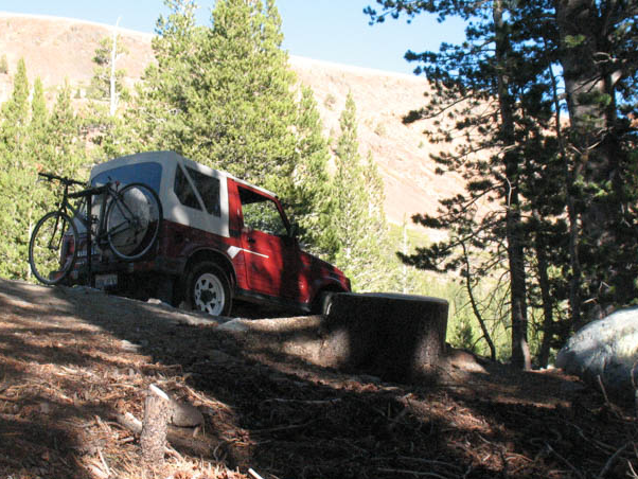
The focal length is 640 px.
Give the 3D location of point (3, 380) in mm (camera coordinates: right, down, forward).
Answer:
(-1722, 771, 3347)

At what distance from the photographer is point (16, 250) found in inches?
1127

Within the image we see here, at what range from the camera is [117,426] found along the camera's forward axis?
3.06m

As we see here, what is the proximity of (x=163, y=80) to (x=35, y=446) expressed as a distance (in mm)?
31003

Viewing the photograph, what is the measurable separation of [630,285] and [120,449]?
8.84 m

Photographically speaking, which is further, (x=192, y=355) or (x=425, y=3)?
(x=425, y=3)

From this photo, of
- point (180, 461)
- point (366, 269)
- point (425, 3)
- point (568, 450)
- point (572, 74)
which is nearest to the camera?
point (180, 461)

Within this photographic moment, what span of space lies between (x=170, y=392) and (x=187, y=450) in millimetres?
663

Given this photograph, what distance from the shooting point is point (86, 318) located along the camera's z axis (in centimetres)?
611

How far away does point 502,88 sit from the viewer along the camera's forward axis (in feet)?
39.5

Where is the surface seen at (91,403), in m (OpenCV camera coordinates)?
(-1.21, 0.87, 3.30)

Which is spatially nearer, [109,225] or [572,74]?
[109,225]

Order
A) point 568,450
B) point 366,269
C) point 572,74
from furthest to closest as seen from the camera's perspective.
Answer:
point 366,269, point 572,74, point 568,450

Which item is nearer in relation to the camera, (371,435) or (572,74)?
(371,435)

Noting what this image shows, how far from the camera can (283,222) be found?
10.1 metres

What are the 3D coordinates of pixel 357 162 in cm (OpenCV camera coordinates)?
(283, -572, 4839)

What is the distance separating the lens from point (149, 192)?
7890 millimetres

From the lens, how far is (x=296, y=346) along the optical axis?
222 inches

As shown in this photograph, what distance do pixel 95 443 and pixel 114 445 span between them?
0.09 meters

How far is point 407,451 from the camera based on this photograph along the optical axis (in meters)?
3.32

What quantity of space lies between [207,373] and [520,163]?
27.7 feet

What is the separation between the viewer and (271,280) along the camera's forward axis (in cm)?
952

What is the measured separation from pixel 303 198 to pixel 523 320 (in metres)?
17.5
